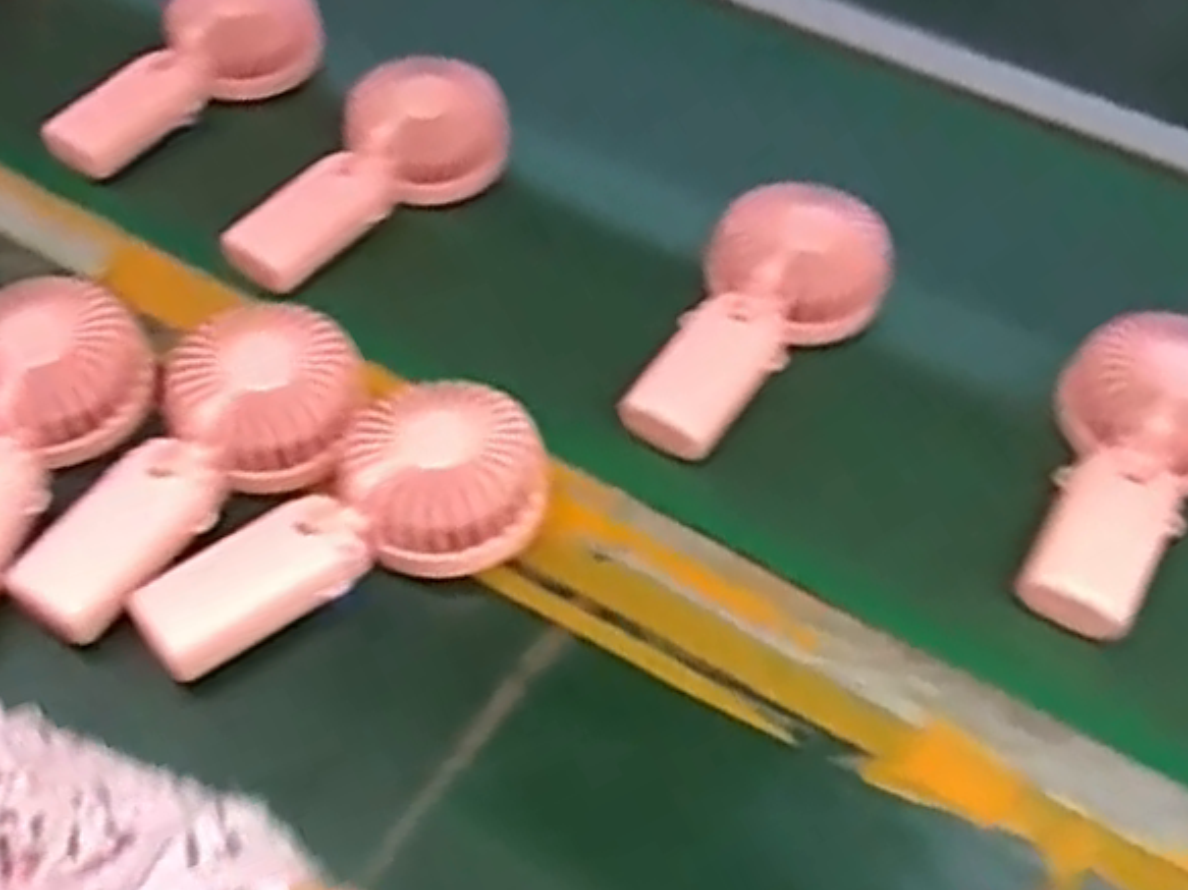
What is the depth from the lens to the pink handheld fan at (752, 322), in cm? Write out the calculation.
Edge pixels: (839, 190), (690, 463)
Actual size across the view ≈ 15.4 cm
Apparent size = √((839 − 690)² + (463 − 190)²) = 311 px
Focal length ≈ 1300 px
Depth = focal length × actual size ÷ apparent size = 1300 × 15.4 ÷ 311 = 64.4 cm
